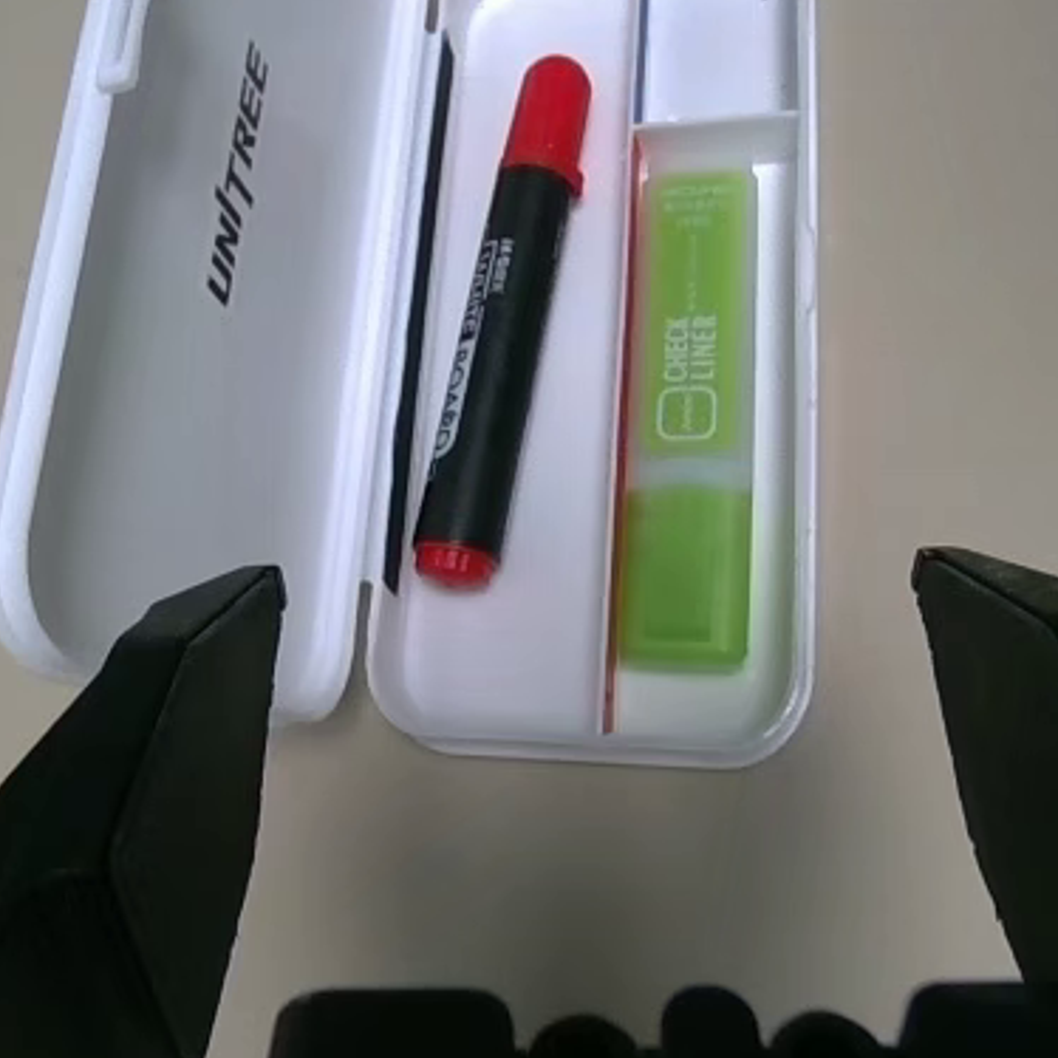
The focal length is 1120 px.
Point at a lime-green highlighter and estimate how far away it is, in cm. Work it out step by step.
Position in the image: (688, 465)
Edges: (628, 418), (749, 422)
Size in the image = √((749 - 628)² + (422 - 418)²) = 121 px
Actual size ≈ 2.4 cm
Depth = focal length · actual size / size in the image = 1120 · 2.4 / 121 = 22.2 cm
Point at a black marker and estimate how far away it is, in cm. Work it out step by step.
Position in the image: (468, 496)
Edges: (465, 313), (540, 329)
Size in the image = √((540 - 465)² + (329 - 313)²) = 77 px
Actual size ≈ 1.6 cm
Depth = focal length · actual size / size in the image = 1120 · 1.6 / 77 = 23.3 cm
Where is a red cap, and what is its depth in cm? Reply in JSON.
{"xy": [555, 86], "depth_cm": 24.8}
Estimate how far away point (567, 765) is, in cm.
21.7
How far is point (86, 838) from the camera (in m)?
0.078
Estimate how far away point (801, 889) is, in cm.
20.2
